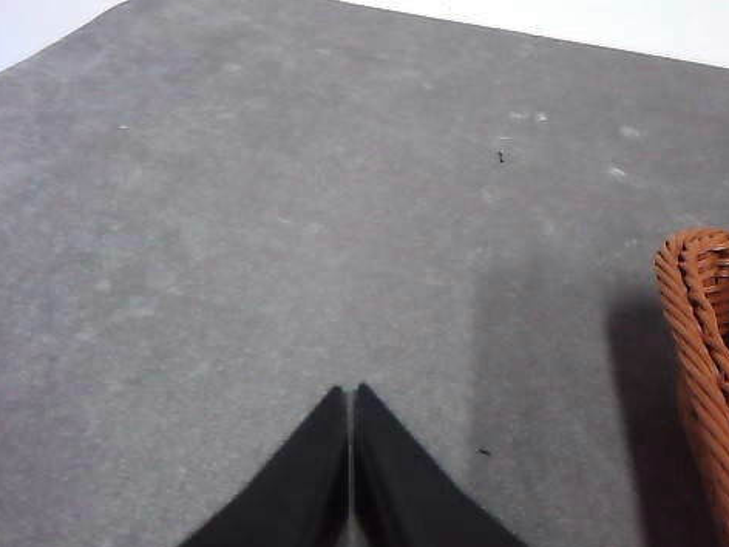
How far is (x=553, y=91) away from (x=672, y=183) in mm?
155

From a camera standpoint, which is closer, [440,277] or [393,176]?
[440,277]

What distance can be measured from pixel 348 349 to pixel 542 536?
0.356ft

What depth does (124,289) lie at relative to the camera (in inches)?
12.70

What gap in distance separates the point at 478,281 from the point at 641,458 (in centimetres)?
11.7

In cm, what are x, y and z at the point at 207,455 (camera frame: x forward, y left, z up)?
(25.8, 5.7, -6.5)

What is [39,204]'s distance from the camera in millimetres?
365

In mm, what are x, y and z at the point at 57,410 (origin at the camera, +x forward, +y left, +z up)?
(264, 114, -51)

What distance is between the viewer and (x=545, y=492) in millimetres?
265

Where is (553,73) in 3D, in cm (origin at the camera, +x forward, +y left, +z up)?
(63.3, -17.2, 18.2)

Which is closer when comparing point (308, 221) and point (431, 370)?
point (431, 370)

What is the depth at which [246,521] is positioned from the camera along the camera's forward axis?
0.273 ft

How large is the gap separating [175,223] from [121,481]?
15.8cm

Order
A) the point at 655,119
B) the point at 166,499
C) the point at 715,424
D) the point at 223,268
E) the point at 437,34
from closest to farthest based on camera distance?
the point at 715,424 < the point at 166,499 < the point at 223,268 < the point at 655,119 < the point at 437,34

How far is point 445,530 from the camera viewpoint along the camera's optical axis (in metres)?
0.081

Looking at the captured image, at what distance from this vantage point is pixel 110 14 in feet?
2.037

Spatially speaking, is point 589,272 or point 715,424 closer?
point 715,424

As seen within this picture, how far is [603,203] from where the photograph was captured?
0.446m

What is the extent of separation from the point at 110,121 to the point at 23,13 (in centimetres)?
43.5

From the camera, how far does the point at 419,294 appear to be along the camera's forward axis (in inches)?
13.73

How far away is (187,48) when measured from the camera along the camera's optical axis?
0.572m

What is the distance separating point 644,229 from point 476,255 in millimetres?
119

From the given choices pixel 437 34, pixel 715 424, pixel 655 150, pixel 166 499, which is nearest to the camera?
pixel 715 424
